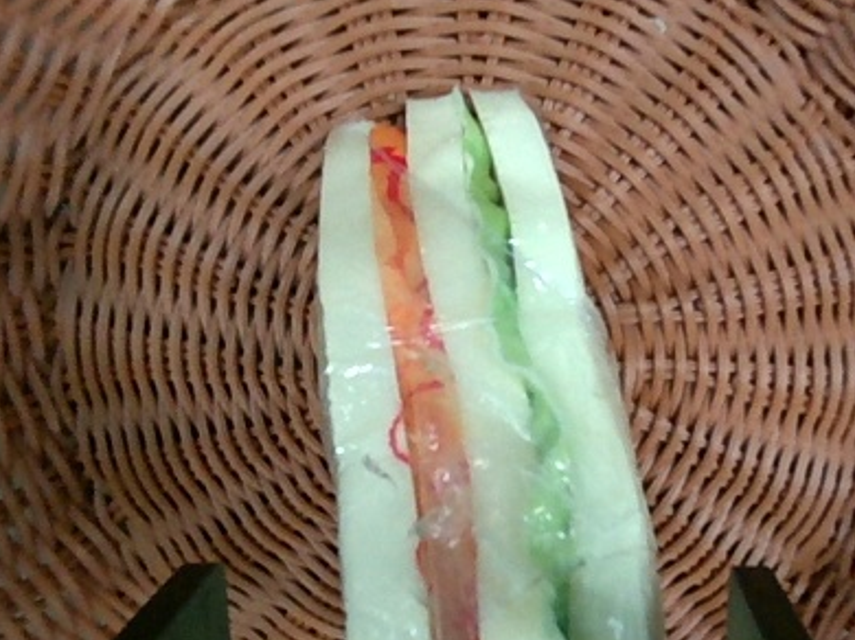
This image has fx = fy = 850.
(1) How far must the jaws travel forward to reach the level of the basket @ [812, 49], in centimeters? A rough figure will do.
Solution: 6 centimeters
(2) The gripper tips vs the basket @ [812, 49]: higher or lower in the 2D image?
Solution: lower
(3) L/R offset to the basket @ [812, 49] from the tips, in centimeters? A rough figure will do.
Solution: 8 centimeters right
